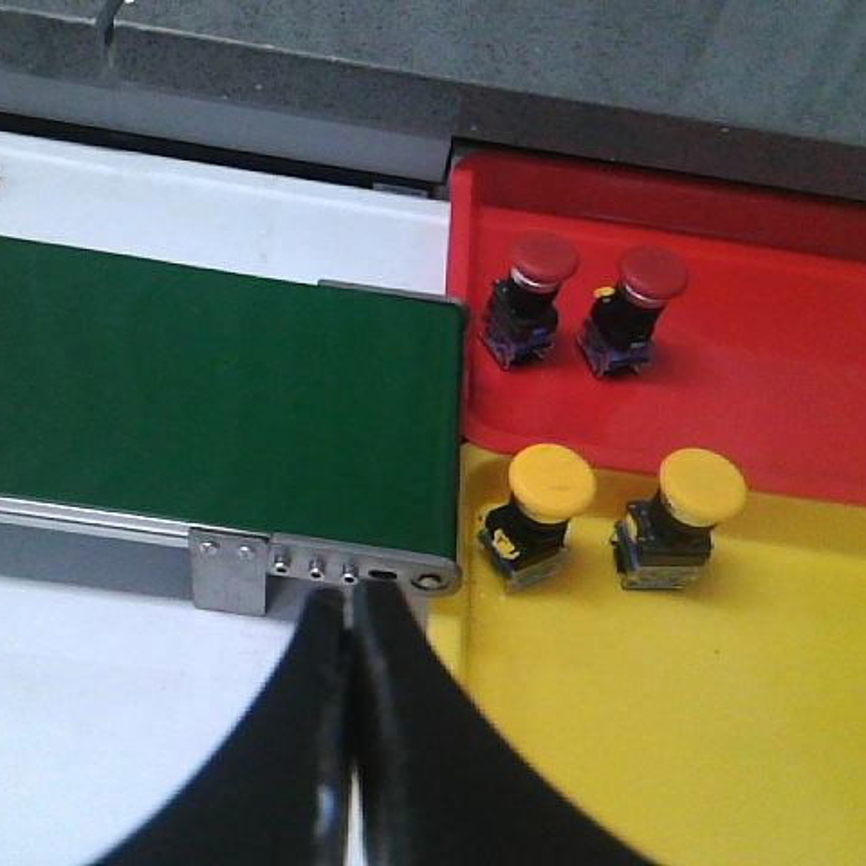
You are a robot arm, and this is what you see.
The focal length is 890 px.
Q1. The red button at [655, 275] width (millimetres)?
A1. 35 millimetres

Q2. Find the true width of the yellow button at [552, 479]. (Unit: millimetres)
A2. 36 millimetres

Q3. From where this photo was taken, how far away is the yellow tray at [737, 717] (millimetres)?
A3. 402 millimetres

